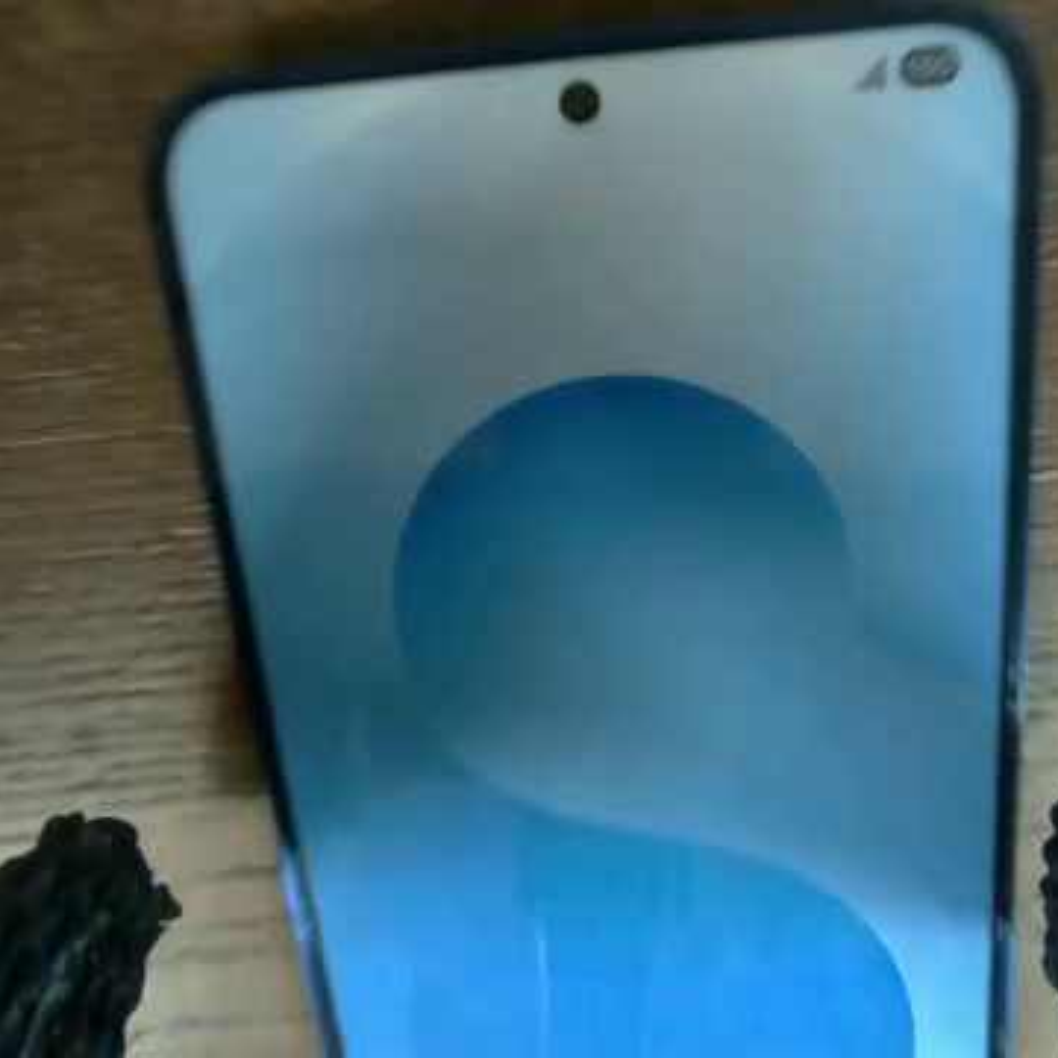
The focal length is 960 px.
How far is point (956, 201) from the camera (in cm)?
8.2
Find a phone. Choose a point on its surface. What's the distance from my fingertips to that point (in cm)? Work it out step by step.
Where the fingertips would meet: pixel (598, 869), depth ≈ 9.5 cm
Phone: pixel (601, 283), depth ≈ 8.4 cm
Forward = object depth − fingertip depth = 8.4 − 9.5 = -1.1 cm
Right of the fingertips ≈ 0.0 cm
Down from the fingertips ≈ -5.6 cm
Straight-line distance = √(forward² + right² + down²) = √((-1.1)² + 0.0² + (-5.6)²) = 5.7 cm
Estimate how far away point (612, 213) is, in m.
0.08
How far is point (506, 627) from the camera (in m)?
0.09
